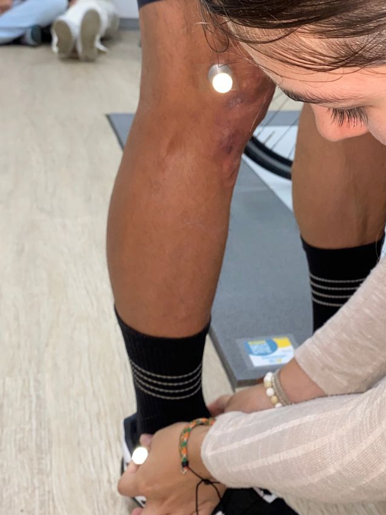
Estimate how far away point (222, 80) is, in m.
0.703
